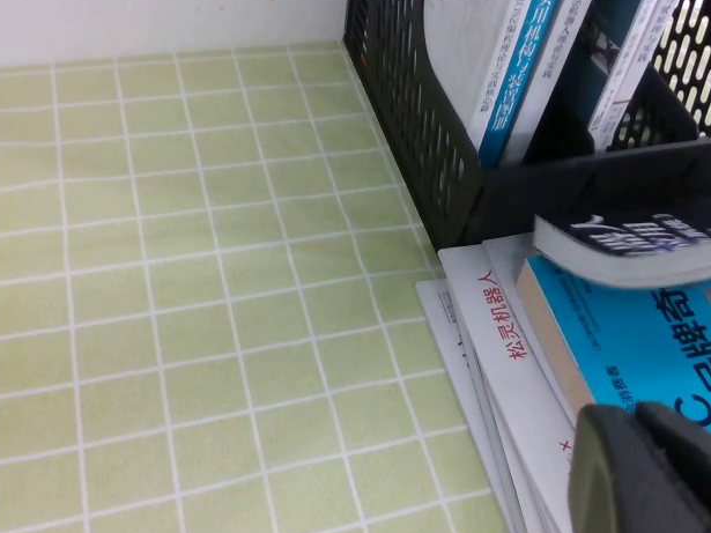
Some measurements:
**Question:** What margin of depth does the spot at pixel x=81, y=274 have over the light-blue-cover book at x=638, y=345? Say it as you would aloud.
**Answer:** Three inches.

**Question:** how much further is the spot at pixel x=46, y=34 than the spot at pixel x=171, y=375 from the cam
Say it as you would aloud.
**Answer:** Five inches.

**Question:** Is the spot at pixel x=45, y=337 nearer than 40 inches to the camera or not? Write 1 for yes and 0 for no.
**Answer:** 1

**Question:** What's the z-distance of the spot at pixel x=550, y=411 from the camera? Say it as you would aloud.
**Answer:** Seventeen inches.

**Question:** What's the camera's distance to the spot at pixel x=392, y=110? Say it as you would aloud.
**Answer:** Twenty-three inches.

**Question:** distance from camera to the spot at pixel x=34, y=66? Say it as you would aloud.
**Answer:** Twenty-three inches.

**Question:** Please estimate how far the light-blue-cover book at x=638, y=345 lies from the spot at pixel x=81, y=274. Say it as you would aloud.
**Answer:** Fourteen inches.

